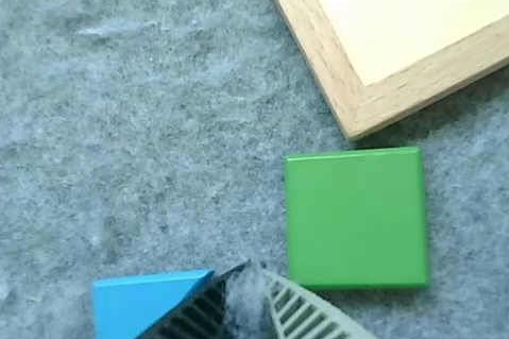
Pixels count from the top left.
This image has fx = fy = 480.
The true width of the green square @ <357, 230> is 3 centimeters.
The blue triangle @ <130, 304> has a depth from the camera of 13 centimeters.
